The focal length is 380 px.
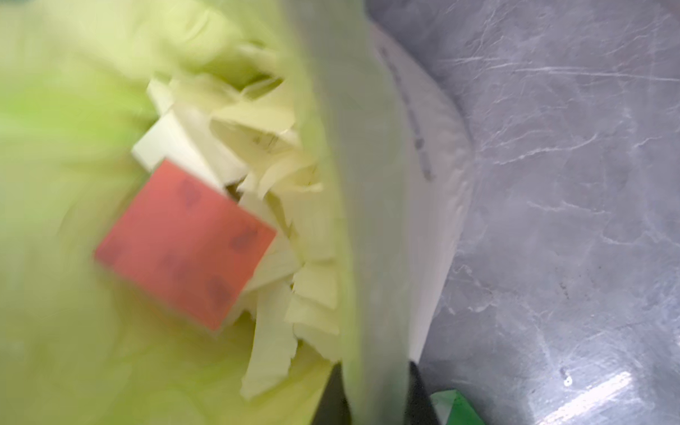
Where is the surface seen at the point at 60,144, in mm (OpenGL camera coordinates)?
(-172, 41, -243)

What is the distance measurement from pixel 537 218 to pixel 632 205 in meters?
0.070

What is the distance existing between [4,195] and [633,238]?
1.416 ft

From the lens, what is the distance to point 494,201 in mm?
337

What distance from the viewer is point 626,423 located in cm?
31.7

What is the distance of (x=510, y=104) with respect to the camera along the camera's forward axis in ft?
1.039

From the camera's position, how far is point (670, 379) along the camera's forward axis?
29.6 centimetres

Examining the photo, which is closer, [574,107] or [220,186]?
[220,186]

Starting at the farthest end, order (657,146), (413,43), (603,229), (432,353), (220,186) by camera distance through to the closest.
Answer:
(432,353) > (413,43) > (603,229) > (657,146) > (220,186)

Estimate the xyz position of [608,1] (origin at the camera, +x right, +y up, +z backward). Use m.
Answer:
(0.213, 0.156, -0.270)

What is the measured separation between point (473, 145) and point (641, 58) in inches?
5.52

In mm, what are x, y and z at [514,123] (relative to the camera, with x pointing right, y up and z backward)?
(155, 74, -318)

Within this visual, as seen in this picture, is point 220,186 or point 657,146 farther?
point 657,146

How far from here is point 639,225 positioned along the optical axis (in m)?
0.287

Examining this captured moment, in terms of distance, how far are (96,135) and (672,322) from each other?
1.433 feet

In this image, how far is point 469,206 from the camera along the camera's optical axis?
347 millimetres

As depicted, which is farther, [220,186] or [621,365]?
[621,365]

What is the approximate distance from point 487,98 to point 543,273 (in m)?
0.152

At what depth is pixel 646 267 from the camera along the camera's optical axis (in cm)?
29.0

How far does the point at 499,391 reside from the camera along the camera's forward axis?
0.364 m

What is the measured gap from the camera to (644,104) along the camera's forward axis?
271 millimetres

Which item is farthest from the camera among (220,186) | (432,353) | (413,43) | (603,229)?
(432,353)
